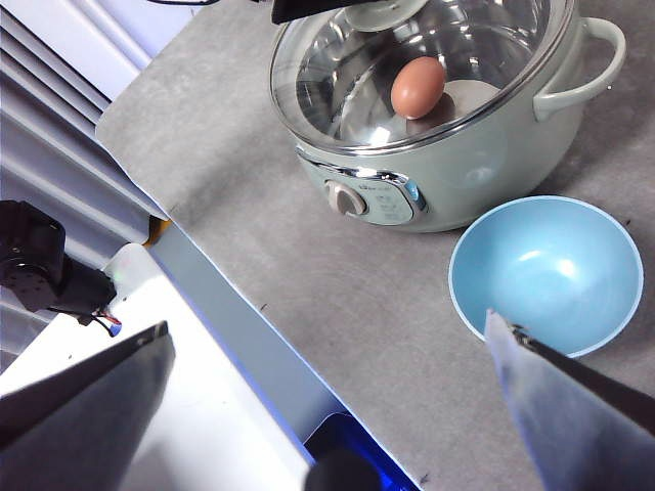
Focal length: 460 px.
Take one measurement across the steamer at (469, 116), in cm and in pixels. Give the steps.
Actual span ≈ 23.2 cm
Edge pixels: (281, 116), (581, 116)
Span in the image = 581 - 281 = 300 px
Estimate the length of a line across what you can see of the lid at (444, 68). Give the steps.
Actual span ≈ 21.5 cm
Edge pixels: (271, 87), (546, 57)
Span in the image = √((546 - 271)² + (87 - 57)²) = 277 px
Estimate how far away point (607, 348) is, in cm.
32.5
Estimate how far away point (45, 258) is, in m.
0.455
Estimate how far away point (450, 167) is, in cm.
32.0
